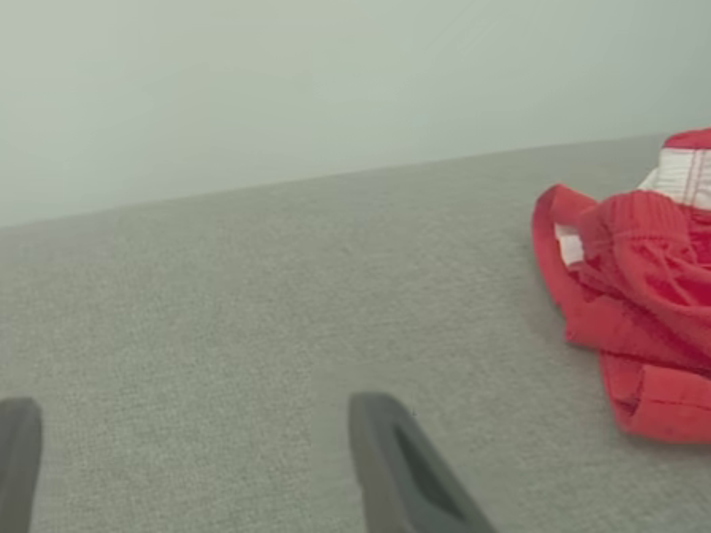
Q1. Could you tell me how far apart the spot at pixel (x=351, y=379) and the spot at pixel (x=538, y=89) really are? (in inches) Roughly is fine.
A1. Around 19 in.

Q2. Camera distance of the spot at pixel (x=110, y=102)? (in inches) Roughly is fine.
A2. Around 24 in.

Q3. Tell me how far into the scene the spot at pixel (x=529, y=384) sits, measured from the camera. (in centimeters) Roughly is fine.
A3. Around 31 cm.

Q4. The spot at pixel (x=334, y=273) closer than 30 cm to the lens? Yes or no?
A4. No.

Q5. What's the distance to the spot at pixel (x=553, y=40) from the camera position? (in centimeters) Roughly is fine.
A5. Around 70 cm.

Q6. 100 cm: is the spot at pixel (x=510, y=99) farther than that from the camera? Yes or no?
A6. No.

